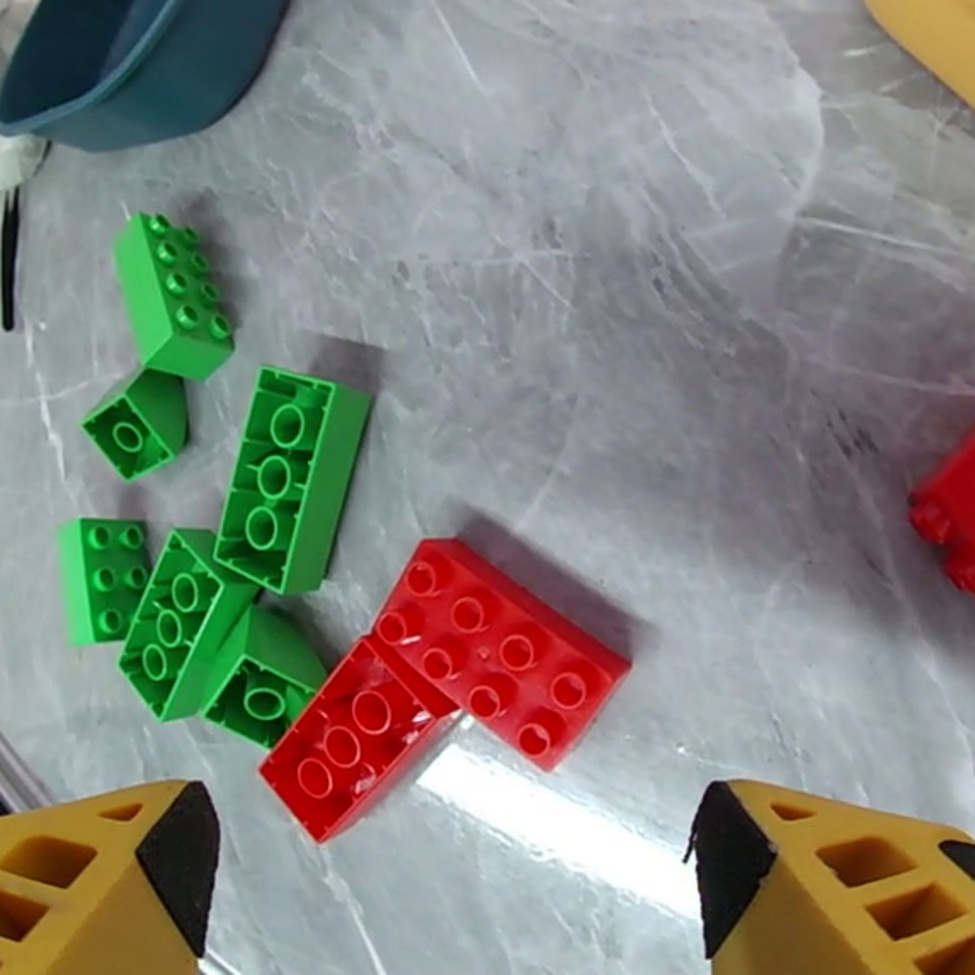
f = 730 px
Pushing the yellow tray at pixel (972, 36) from its left side in the image, would it travel toward the edge or the middle of the photo?
the edge
If an object at the centre and the yellow tray at pixel (972, 36) were listed from right to left, would the yellow tray at pixel (972, 36) be listed after or before the centre object?
before
